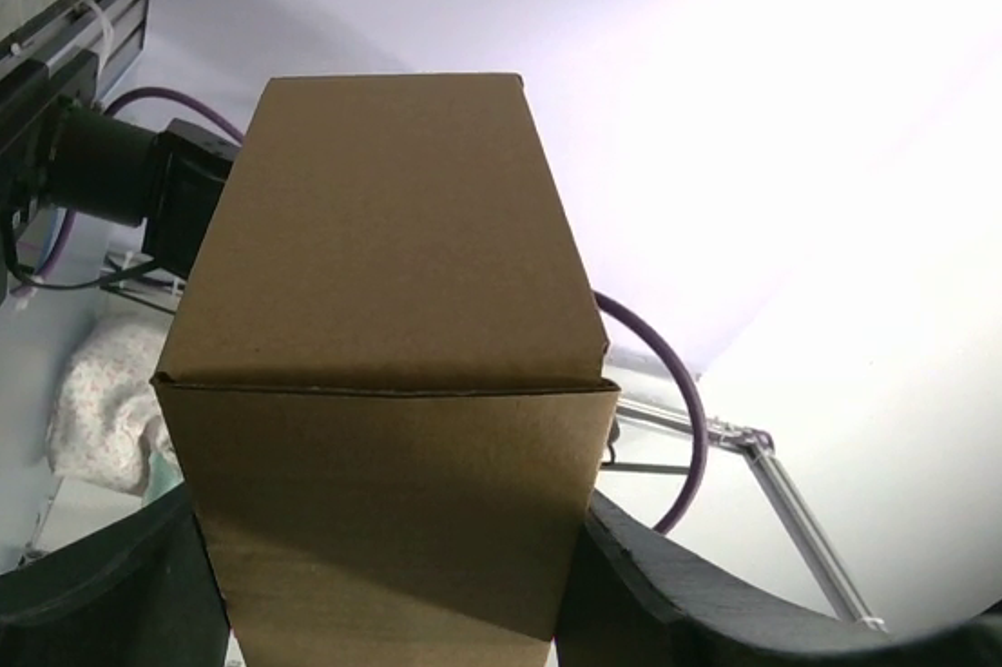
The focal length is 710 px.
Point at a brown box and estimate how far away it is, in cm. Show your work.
Position in the image: (388, 403)
Opposite edges: (164, 407), (615, 395)
Size in the image = sqrt((615 - 164)^2 + (407 - 395)^2) = 451 px
True size: about 5.7 cm
Distance from the camera = focal length * true size / size in the image = 710 * 5.7 / 451 = 9.0 cm
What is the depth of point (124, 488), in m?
0.75
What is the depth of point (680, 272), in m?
0.86
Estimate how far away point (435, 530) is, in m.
0.11
